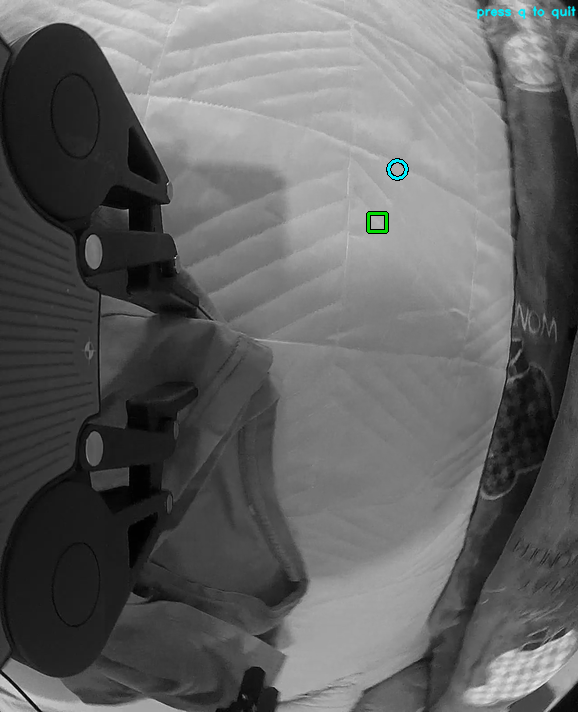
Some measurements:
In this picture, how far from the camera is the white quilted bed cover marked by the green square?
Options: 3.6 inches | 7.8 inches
7.8 inches
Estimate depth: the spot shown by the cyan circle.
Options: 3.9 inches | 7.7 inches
7.7 inches
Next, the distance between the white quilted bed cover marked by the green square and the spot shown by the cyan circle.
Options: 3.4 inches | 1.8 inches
1.8 inches
